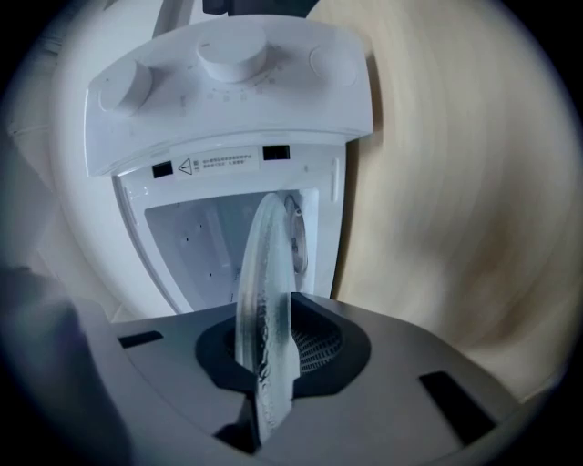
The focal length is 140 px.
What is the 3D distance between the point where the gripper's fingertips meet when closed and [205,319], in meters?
0.06

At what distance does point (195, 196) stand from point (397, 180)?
0.553 ft

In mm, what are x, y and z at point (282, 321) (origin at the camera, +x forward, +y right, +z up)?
(99, -6, -74)

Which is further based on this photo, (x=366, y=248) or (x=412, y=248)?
(x=366, y=248)

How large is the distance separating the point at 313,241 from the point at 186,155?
15.6 centimetres

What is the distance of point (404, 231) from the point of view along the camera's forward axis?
0.286ft

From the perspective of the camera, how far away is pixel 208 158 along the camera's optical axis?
0.10 meters

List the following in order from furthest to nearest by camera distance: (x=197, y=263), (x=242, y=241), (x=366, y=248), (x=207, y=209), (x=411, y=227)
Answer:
(x=242, y=241) → (x=207, y=209) → (x=197, y=263) → (x=366, y=248) → (x=411, y=227)

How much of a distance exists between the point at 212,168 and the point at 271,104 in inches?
2.75

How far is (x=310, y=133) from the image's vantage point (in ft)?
0.29

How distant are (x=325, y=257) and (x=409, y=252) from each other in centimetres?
9.4

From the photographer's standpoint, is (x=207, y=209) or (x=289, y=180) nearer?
(x=289, y=180)

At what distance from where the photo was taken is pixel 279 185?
120 millimetres

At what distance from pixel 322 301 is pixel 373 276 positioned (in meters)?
0.07

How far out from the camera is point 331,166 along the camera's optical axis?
0.399 ft

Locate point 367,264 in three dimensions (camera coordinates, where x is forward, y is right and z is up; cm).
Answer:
(13.4, 8.2, -3.7)

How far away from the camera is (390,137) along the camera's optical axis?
0.08 metres

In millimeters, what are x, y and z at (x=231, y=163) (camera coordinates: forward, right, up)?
(104, -50, 56)

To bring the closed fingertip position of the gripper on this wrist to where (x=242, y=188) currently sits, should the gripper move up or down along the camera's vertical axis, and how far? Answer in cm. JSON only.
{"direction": "up", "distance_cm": 8.9}

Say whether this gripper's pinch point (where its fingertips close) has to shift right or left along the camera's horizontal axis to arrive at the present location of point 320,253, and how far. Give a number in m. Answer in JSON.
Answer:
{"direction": "right", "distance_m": 0.042}

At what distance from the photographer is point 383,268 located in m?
0.11

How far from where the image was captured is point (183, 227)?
0.632ft

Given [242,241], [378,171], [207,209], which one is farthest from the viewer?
[242,241]

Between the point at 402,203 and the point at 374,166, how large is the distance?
42mm

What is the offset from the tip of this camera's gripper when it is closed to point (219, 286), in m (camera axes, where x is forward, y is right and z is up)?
(0.199, -0.171, -0.087)

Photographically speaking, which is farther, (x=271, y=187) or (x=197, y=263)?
(x=197, y=263)

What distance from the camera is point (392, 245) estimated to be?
0.10 m
